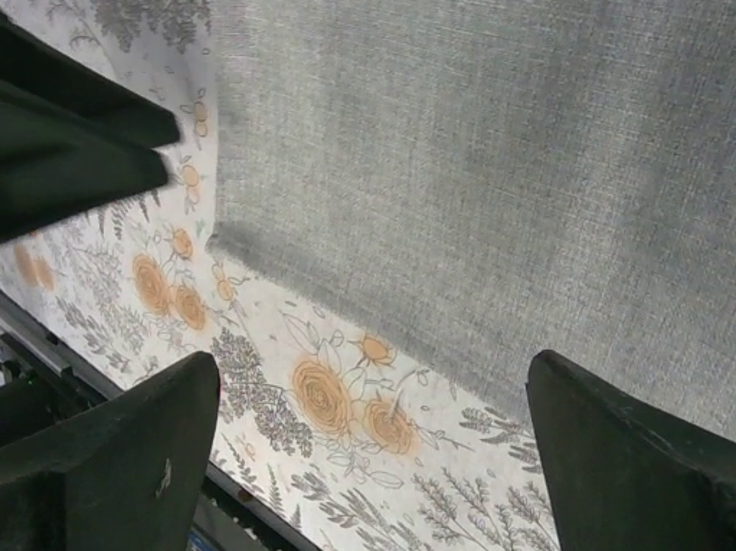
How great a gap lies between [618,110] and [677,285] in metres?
0.05

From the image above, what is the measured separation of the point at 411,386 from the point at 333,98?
117 mm

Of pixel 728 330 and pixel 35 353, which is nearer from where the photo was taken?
pixel 728 330

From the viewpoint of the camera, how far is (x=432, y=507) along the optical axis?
10.67 inches

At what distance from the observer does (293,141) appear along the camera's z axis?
0.827 feet

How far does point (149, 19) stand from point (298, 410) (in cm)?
20.2

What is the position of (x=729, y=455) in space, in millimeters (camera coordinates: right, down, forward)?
(49, 24, 82)

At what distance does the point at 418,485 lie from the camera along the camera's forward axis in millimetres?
273

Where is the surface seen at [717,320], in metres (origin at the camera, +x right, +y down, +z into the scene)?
(0.093, 0.012, 0.164)

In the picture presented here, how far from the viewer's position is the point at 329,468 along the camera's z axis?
1.038ft

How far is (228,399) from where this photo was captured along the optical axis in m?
0.36

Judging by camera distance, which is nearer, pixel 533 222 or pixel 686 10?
pixel 686 10

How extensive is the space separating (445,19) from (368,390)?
15.6 centimetres

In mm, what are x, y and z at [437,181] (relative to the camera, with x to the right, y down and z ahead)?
(23, -31, 210)

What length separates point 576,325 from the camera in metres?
0.19

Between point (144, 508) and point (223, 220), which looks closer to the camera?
point (144, 508)

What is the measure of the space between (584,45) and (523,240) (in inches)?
2.34

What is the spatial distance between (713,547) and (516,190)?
5.39 inches

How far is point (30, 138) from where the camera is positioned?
212 mm

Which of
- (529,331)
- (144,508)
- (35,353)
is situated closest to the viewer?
(144,508)

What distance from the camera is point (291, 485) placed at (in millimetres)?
348

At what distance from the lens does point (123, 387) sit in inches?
18.51

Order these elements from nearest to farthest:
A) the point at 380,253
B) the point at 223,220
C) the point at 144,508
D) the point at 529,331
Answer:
the point at 144,508
the point at 529,331
the point at 380,253
the point at 223,220
